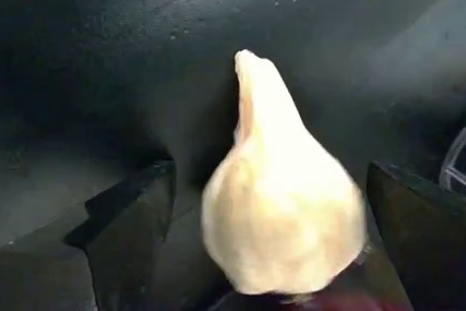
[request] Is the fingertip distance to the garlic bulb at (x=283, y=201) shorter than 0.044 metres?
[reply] Yep.
